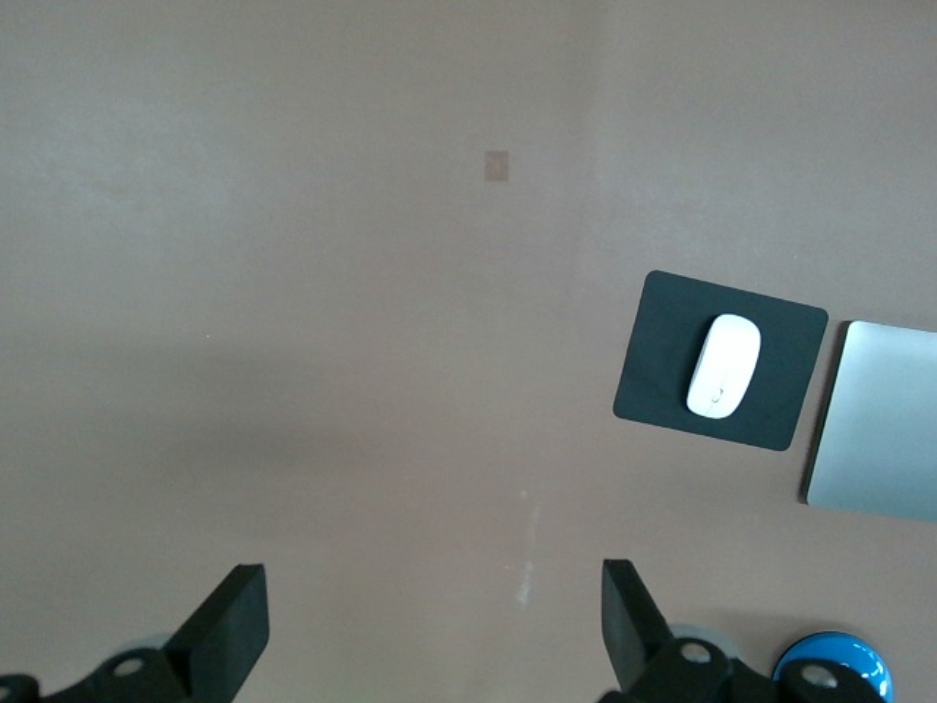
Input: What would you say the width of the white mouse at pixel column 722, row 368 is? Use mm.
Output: 60 mm.
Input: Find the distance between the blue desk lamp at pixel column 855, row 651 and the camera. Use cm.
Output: 65.4 cm.
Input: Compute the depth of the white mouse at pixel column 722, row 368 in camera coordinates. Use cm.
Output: 59.3 cm.
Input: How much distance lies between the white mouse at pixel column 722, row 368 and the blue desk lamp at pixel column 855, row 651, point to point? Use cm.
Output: 38.2 cm.
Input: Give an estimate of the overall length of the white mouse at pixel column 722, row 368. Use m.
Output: 0.114 m.
